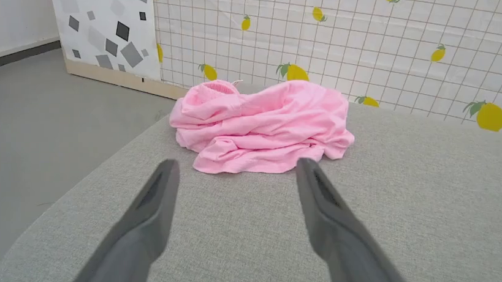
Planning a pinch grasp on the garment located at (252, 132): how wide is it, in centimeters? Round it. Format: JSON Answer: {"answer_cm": 9}
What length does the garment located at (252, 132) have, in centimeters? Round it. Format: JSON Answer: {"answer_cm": 21}
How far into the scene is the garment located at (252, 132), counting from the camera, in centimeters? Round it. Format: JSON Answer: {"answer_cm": 34}
